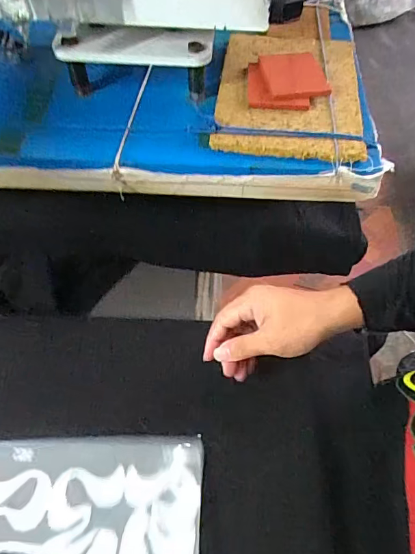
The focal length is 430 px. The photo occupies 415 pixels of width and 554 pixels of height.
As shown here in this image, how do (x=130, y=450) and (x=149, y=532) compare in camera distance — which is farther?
(x=130, y=450)

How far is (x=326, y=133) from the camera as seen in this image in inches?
19.67

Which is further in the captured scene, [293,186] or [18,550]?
[293,186]

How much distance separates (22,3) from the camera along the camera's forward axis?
456 mm

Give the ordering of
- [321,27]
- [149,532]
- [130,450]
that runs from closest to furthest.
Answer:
[149,532] < [130,450] < [321,27]

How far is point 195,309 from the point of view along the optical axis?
0.64 metres

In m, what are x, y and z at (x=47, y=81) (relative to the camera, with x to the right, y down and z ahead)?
(-0.204, -0.254, 0.557)

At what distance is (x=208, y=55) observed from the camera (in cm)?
50.2

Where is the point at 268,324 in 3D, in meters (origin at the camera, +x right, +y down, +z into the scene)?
(0.058, 0.043, 0.400)

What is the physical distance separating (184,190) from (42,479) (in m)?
0.34

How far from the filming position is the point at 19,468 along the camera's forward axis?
43.3cm

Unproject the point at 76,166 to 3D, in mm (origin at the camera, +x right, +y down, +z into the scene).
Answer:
(-151, -131, 507)

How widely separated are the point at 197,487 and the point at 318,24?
0.64 metres

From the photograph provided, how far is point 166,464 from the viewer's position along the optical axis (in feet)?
1.38

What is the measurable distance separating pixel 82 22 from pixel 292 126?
270mm

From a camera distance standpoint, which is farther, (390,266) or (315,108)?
(315,108)

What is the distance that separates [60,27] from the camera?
0.47 m

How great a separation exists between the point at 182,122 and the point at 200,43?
0.10m

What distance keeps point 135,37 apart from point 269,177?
0.22 meters

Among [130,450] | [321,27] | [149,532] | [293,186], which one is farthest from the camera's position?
[321,27]

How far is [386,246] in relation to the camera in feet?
5.91

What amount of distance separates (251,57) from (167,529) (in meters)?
0.59

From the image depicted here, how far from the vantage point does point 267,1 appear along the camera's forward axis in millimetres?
448
